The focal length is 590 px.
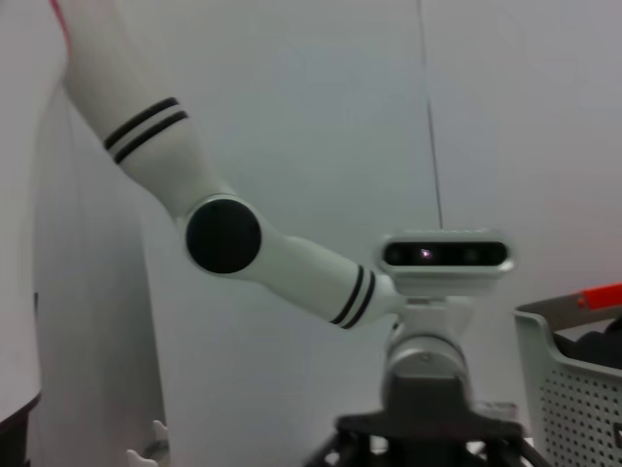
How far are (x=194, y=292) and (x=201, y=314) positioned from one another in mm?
32

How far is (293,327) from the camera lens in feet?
2.62

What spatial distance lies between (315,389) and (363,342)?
92 mm

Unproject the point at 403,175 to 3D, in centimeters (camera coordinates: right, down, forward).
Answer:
(11.5, -7.9, 78.1)

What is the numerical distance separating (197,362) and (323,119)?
14.50 inches

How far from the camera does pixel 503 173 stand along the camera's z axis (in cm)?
78.1

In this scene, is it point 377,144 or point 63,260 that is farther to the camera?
point 63,260

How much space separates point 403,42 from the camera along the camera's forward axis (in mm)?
770

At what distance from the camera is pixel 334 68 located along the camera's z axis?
2.537ft

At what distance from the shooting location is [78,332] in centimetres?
161.2

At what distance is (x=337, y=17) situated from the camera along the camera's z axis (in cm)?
77.0

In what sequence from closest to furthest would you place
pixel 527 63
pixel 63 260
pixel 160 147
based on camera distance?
pixel 160 147
pixel 527 63
pixel 63 260

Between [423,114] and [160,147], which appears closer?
[160,147]

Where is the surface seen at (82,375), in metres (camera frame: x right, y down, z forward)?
(-0.654, 0.389, 1.649)

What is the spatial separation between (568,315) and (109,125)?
1.705ft

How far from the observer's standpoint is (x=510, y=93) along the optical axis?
774 millimetres

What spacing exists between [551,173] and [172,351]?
0.56 m

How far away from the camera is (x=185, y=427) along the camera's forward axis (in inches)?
31.64

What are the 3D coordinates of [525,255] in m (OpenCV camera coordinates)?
(0.276, 0.027, 0.788)

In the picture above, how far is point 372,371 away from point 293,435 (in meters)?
0.14

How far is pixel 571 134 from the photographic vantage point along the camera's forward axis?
777mm

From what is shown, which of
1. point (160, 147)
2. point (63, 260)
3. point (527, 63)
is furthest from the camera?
point (63, 260)

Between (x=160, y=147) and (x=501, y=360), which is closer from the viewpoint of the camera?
(x=160, y=147)
